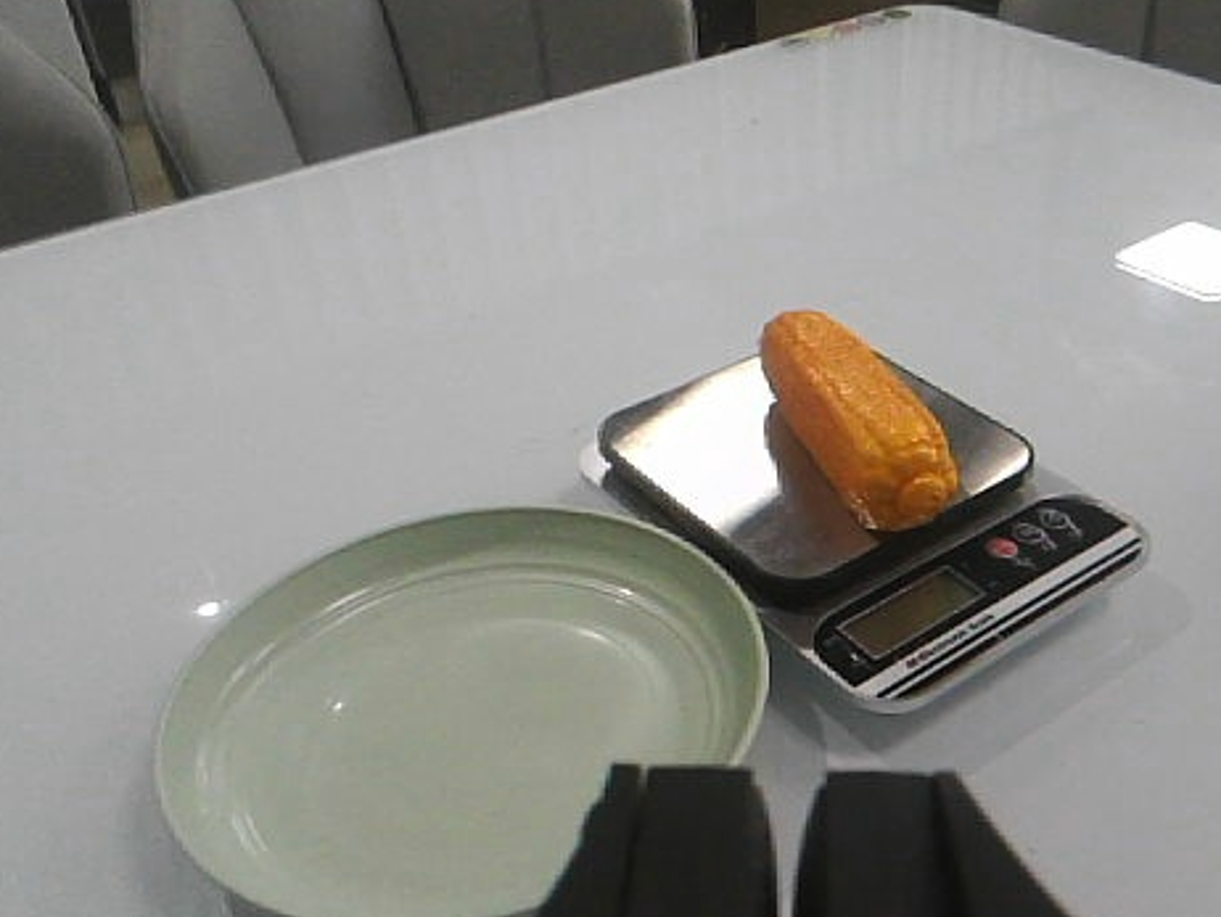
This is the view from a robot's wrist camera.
Prompt: Depth reading at the corn?
Response: 46.1 cm

Prompt: the corn how wide
Response: 4.3 cm

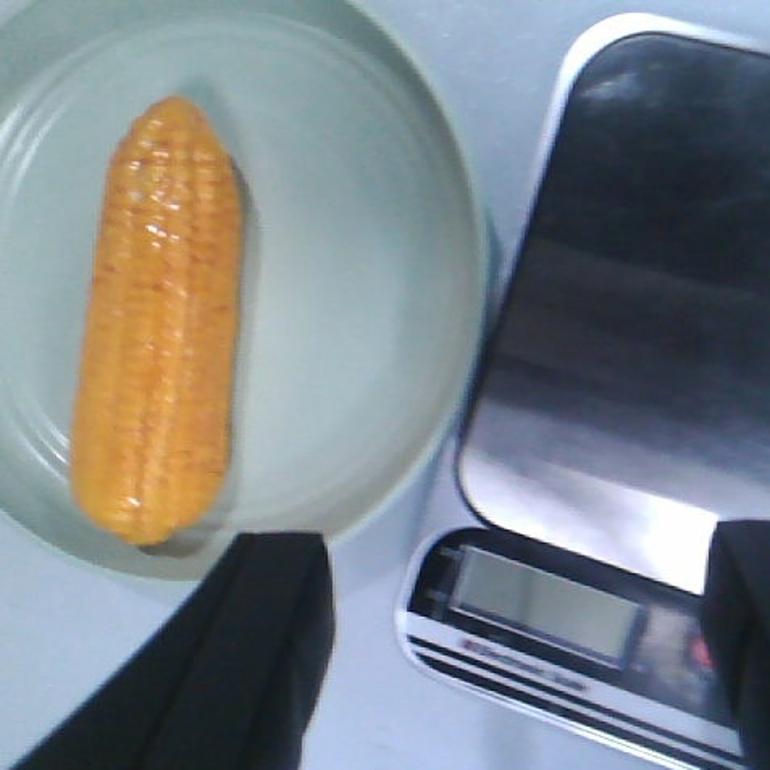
Prompt: Depth reading at the corn?
Response: 23.7 cm

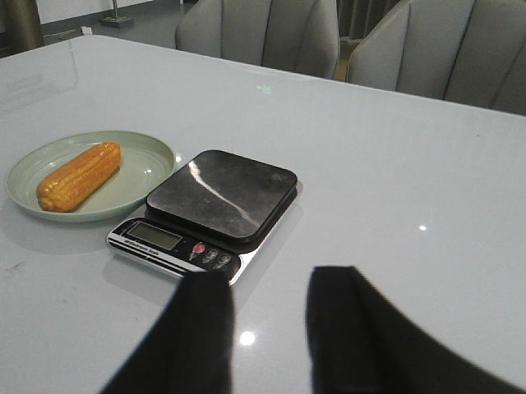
Prompt: Depth reading at the scale?
Response: 42.6 cm

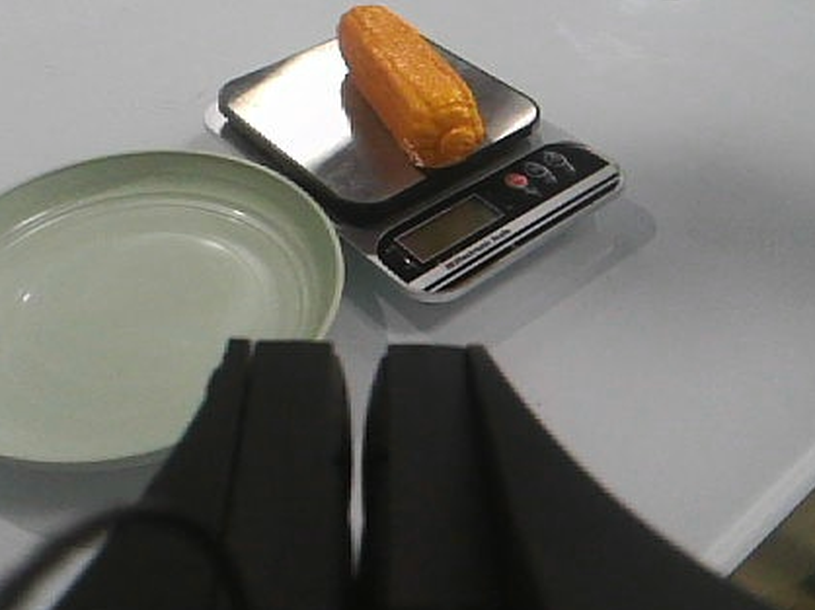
Prompt: Depth reading at the scale?
Response: 46.2 cm

